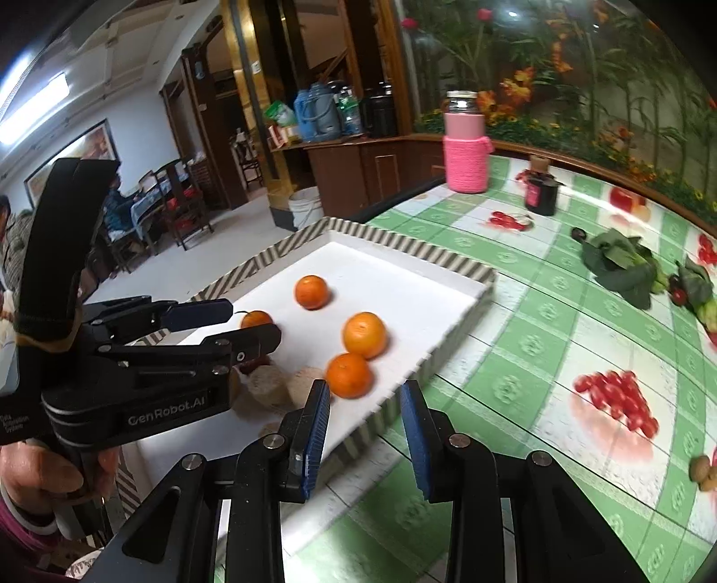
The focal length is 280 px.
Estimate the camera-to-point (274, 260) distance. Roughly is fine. around 31 centimeters
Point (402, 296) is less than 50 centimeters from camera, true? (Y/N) Y
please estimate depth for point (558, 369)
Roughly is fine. around 17 centimeters
